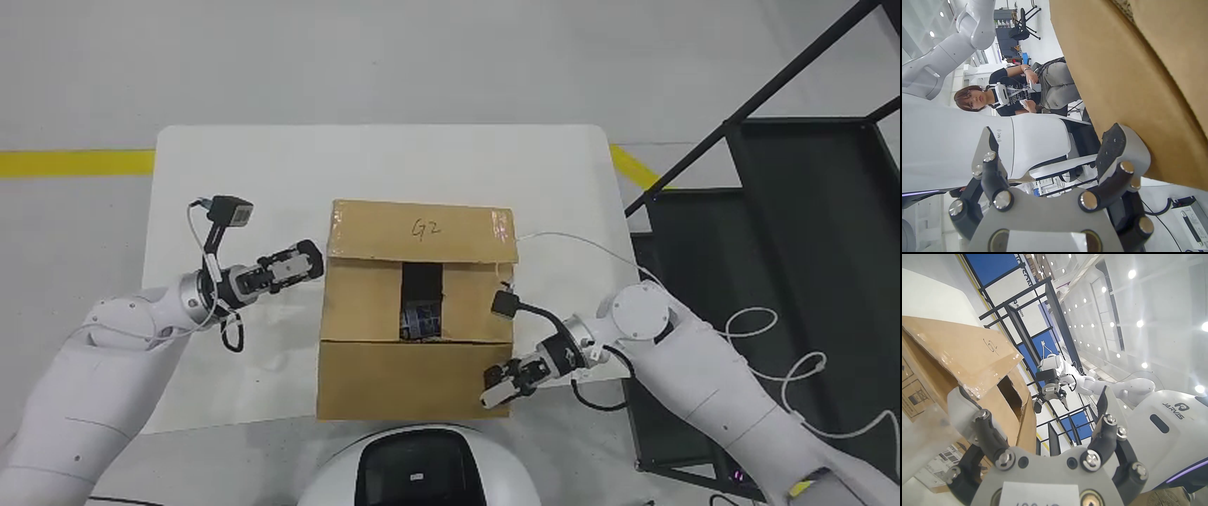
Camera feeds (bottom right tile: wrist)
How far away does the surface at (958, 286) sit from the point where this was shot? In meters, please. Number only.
1.67

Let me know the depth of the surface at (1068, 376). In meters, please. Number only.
0.50

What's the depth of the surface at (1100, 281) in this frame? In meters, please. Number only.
4.03

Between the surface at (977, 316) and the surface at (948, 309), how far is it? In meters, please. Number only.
0.22

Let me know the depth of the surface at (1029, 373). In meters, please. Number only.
3.40

